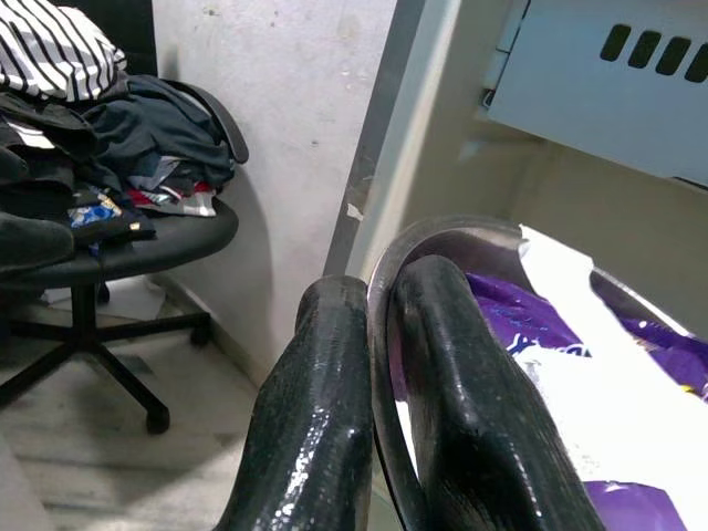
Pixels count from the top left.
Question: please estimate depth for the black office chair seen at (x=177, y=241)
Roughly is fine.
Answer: about 0.85 meters

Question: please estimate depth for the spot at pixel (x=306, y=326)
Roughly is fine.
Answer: about 0.07 meters

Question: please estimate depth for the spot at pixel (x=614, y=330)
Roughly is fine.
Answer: about 0.14 meters

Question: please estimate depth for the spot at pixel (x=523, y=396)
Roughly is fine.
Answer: about 0.06 meters

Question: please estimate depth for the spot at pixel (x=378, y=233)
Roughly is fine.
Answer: about 0.32 meters

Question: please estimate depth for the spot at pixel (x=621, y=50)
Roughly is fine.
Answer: about 0.27 meters

